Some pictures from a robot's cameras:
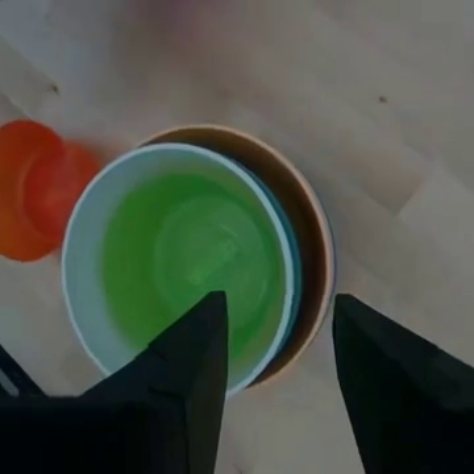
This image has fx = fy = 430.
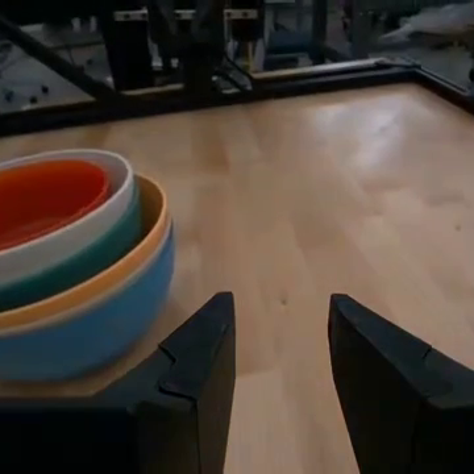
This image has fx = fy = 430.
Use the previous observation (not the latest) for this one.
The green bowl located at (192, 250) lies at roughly 31.7 cm from the camera.
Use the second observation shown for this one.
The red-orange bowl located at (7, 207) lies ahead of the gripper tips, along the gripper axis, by 20.1 cm.
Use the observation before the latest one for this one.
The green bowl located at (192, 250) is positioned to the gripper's left.
